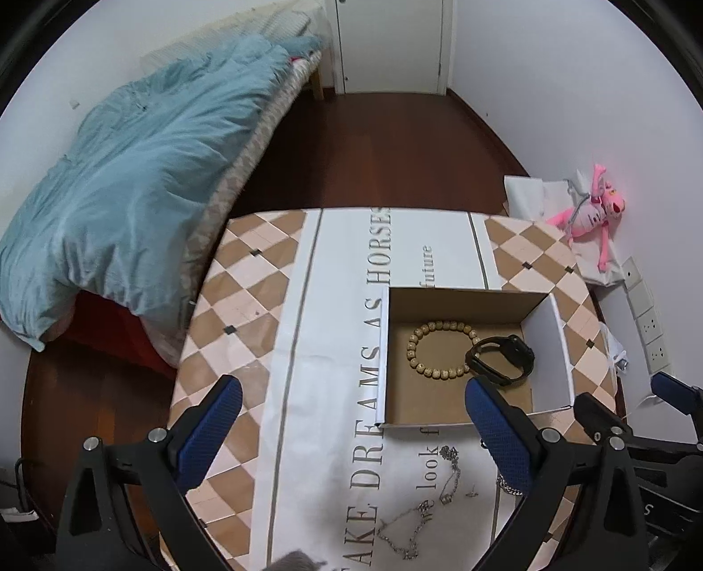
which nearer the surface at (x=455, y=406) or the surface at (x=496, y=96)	The surface at (x=455, y=406).
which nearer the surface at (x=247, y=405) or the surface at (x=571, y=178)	The surface at (x=247, y=405).
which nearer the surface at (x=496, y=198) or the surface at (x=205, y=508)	The surface at (x=205, y=508).
